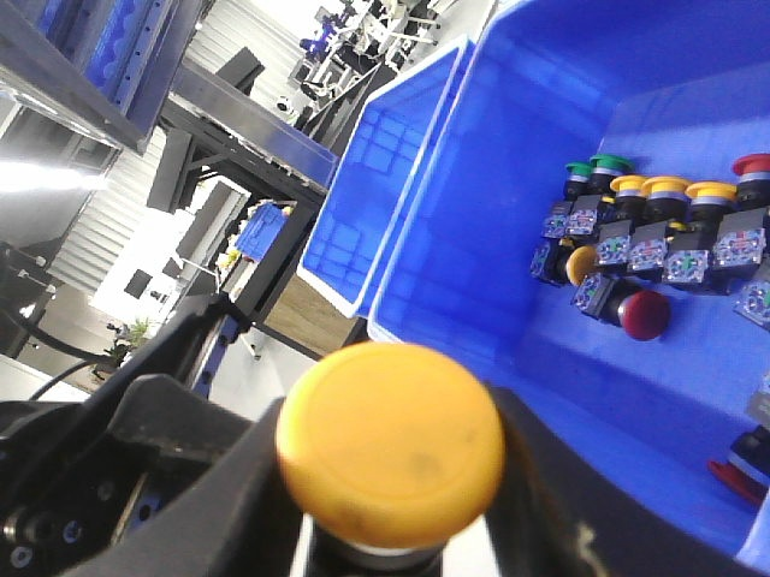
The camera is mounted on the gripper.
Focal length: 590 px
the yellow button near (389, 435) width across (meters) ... 0.035
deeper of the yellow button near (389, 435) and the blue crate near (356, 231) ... blue crate
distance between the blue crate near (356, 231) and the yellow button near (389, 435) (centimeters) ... 91.0
